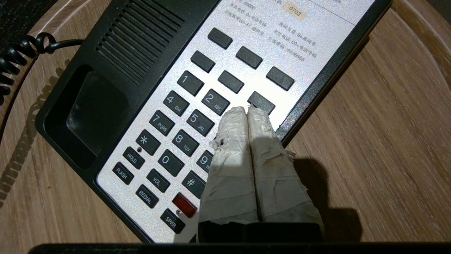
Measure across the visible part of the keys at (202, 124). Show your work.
True size: about 1.5 cm
Endpoints: (190, 115), (210, 130)
Apparent size = sqrt((210 - 190)^2 + (130 - 115)^2) = 25 px
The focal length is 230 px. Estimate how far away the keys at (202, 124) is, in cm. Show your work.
Distance = focal length * true size / apparent size = 230 * 1.5 / 25 = 13.8 cm
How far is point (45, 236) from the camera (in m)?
0.185
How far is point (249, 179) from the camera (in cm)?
7.9
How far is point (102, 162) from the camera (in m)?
0.153
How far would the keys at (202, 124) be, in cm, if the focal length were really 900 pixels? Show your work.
Distance = focal length * true size / apparent size = 900 * 1.5 / 25 = 54.0 cm
